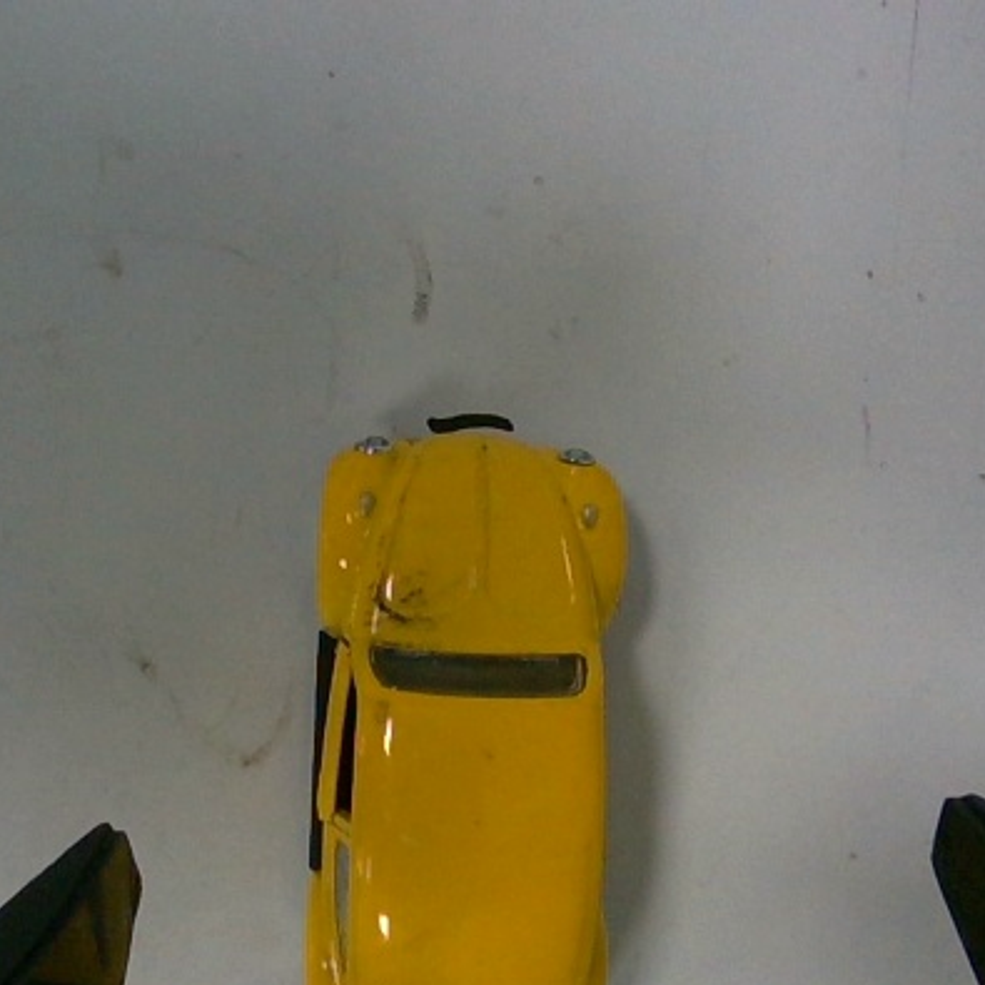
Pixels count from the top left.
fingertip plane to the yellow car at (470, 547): 5 cm
